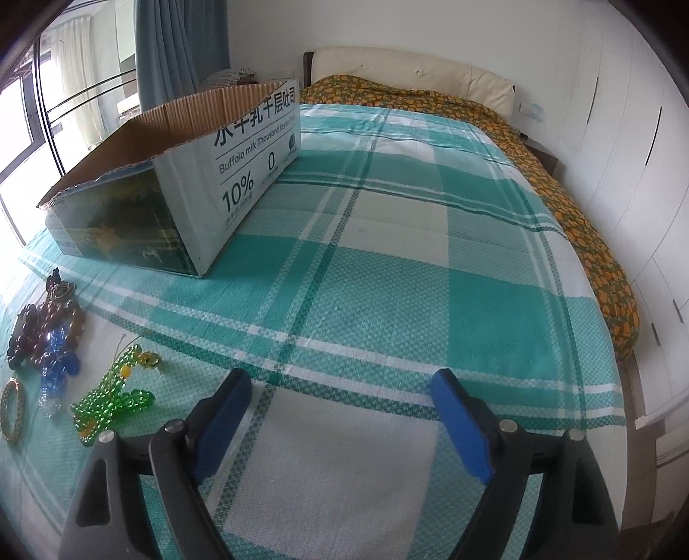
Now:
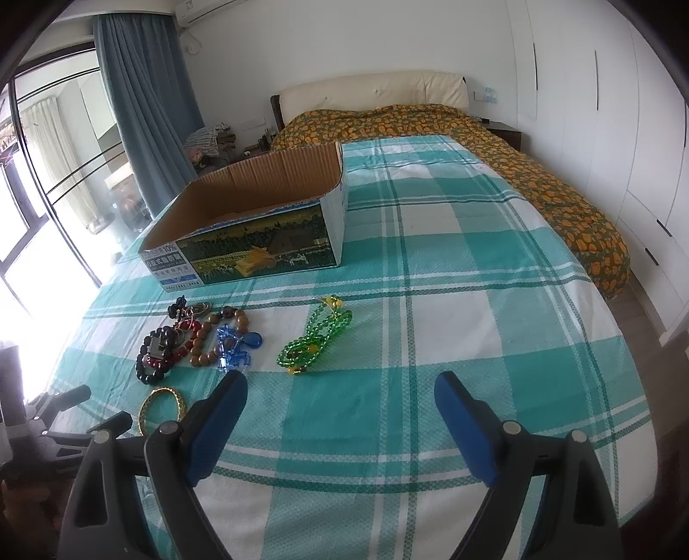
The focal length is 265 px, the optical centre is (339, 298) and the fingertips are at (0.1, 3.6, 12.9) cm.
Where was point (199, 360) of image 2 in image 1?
[35, 363]
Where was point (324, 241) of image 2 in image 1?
[172, 235]
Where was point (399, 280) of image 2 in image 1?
[275, 341]
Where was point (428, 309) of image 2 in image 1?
[294, 431]
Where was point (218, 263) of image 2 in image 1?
[84, 236]
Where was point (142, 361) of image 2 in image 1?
[11, 338]
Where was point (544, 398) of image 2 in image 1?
out of view
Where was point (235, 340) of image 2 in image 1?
[55, 357]
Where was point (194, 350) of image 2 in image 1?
[38, 347]
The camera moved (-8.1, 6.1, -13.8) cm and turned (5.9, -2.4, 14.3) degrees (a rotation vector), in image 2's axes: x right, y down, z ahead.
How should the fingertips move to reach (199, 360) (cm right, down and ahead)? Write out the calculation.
Match in image 1: (35, 363)
Lens distortion: too large to triangulate
Estimated depth ≈ 23.4 cm
Right of the camera ≈ -14.1 cm
Down from the camera ≈ 6.2 cm
Offset = (right, down, depth) - fingertips = (-14.1, 6.2, 23.4) - (0.1, 3.6, 12.9) = (-14.2, 2.6, 10.5) cm
Between the fingers? no
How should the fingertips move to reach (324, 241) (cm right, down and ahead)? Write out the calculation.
Match in image 1: (172, 235)
Lens distortion: too large to triangulate
Estimated depth ≈ 27.5 cm
Right of the camera = (x - centre x) × depth / focal length = (324 - 339) × 27.5 / 265 = -1.6 cm
Down from the camera = (y - centre y) × depth / focal length = (241 - 298) × 27.5 / 265 = -5.9 cm
Offset = (right, down, depth) - fingertips = (-1.6, -5.9, 27.5) - (0.1, 3.6, 12.9) = (-1.7, -9.5, 14.6) cm
Between the fingers? no
